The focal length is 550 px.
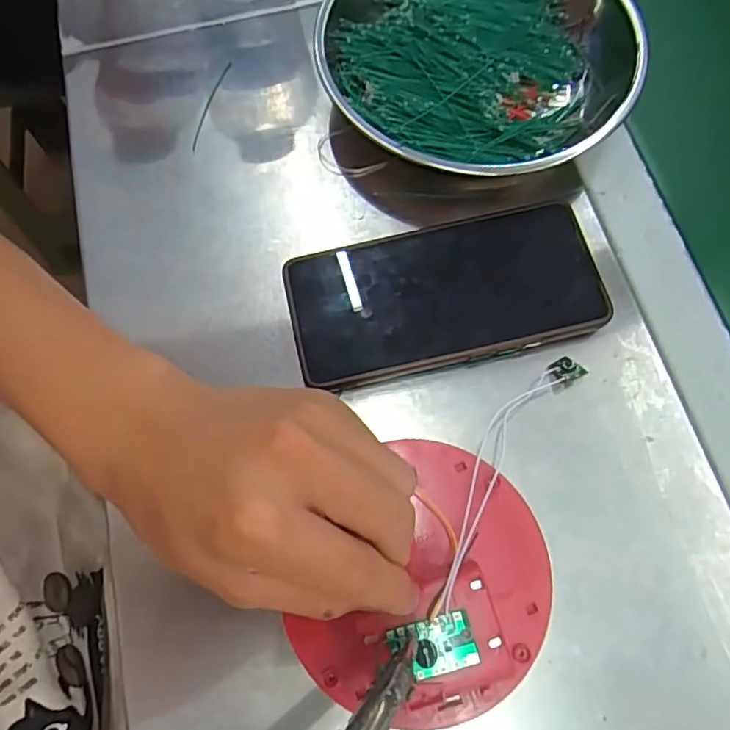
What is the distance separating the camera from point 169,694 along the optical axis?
21.97 inches

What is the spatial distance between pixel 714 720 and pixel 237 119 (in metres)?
0.543

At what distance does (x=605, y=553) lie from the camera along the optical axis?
0.858ft

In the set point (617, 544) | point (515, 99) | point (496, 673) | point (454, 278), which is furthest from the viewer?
point (515, 99)

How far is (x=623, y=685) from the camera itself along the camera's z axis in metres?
0.245

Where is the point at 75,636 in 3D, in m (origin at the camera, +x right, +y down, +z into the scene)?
(-0.161, 0.151, 0.308)

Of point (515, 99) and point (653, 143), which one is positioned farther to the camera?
point (653, 143)

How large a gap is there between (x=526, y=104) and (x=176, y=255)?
23.5cm

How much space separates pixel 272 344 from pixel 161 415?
0.321 feet

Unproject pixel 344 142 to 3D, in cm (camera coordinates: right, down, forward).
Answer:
(-1.3, -13.5, 33.5)

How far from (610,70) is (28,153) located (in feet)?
4.158

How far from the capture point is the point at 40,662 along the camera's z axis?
0.267m

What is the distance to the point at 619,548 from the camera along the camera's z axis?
0.262 meters

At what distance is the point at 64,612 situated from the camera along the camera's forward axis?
308 mm

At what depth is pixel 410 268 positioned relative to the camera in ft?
0.976

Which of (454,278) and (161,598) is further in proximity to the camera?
(161,598)

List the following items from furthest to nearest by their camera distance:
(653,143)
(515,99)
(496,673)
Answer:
(653,143) > (515,99) > (496,673)

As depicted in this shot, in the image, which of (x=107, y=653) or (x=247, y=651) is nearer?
(x=107, y=653)

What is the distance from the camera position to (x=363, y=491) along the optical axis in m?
0.201

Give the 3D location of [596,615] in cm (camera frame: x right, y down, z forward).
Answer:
(10.6, 11.5, 25.3)

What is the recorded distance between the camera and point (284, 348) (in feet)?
1.001

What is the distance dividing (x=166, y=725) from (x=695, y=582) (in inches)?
20.45

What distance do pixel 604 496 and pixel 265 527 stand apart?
0.585ft
